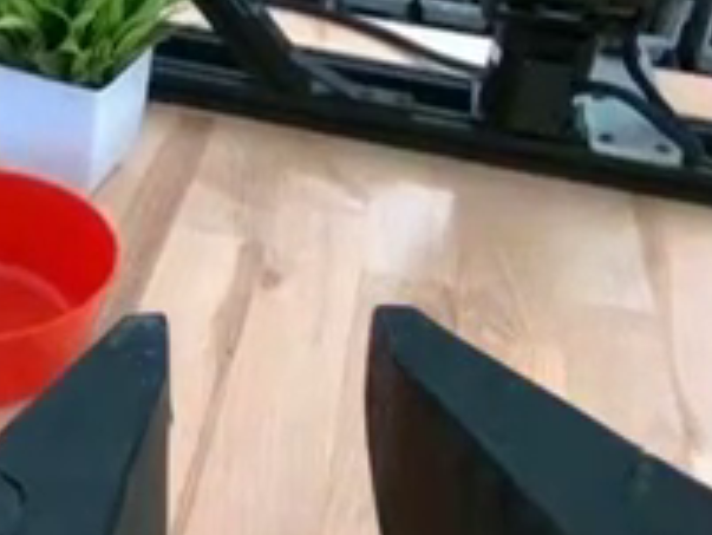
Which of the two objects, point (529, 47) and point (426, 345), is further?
point (529, 47)

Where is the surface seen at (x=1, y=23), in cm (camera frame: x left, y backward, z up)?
(15.5, -48.1, 10.7)

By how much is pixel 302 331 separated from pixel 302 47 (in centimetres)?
26.5

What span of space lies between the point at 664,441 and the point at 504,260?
0.125 metres

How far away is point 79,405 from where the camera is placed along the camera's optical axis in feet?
0.270

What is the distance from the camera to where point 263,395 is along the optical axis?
47.4cm

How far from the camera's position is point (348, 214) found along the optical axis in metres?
0.600

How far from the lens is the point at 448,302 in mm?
552

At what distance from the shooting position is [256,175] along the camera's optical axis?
61.4 cm

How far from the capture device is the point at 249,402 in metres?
0.470

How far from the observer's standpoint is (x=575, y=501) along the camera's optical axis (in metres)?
0.073

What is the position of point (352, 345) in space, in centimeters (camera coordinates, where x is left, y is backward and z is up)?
(0.4, -51.3, -3.3)

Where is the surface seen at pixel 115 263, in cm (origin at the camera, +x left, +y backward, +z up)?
(9.8, -46.1, 0.1)

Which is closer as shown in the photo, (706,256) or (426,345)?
(426,345)

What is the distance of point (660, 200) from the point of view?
66.7 centimetres

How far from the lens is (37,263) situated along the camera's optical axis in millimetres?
499

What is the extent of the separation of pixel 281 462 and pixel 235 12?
283 millimetres

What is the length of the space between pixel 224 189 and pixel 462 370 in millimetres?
512

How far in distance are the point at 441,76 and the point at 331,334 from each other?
0.825 ft

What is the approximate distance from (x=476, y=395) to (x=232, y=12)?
0.564m
